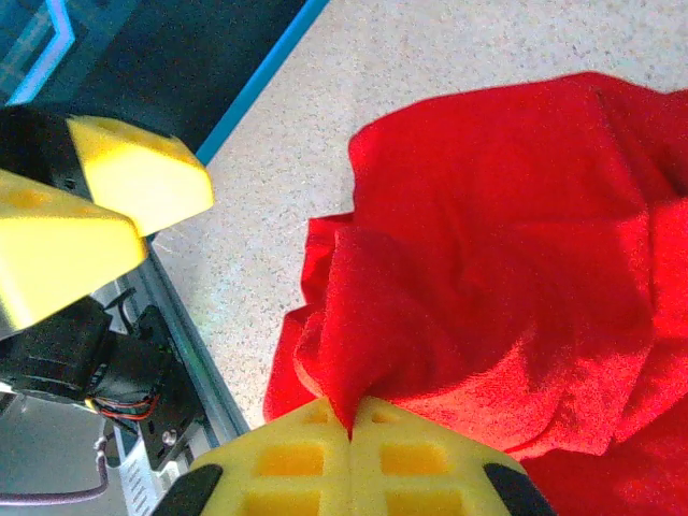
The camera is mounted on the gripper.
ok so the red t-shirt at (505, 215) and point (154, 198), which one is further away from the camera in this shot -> red t-shirt at (505, 215)
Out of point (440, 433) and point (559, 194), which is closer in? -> point (440, 433)
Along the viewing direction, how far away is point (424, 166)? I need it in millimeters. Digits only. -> 269
